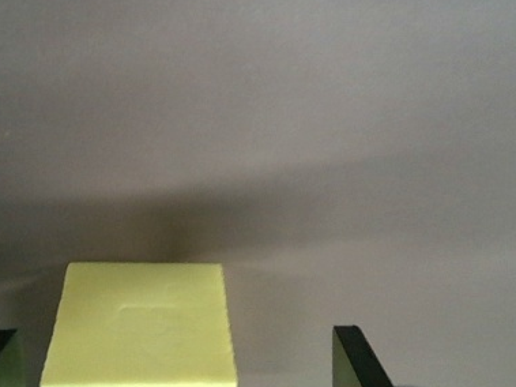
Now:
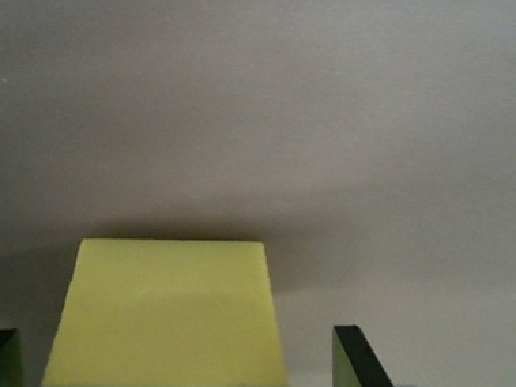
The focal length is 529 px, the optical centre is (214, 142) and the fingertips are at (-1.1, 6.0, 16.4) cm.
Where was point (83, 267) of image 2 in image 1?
[70, 287]
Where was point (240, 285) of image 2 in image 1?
[200, 300]
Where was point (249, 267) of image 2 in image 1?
[209, 285]
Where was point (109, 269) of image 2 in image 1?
[92, 287]
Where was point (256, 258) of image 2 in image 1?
[215, 276]
